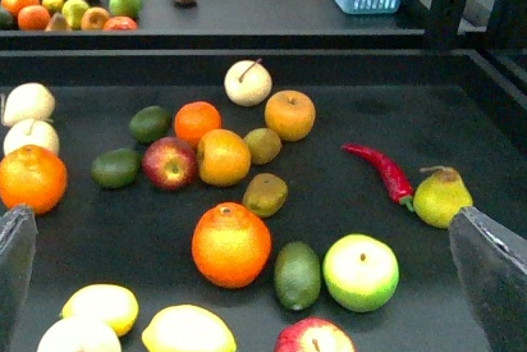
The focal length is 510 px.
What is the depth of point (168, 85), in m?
1.064
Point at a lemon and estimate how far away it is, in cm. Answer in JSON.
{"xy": [188, 339], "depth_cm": 50.5}
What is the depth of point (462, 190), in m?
0.680
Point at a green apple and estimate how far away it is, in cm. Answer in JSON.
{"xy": [360, 272], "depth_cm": 56.3}
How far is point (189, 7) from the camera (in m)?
1.517
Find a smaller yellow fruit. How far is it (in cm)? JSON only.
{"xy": [101, 307], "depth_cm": 54.5}
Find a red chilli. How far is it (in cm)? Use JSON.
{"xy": [394, 174], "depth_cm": 76.7}
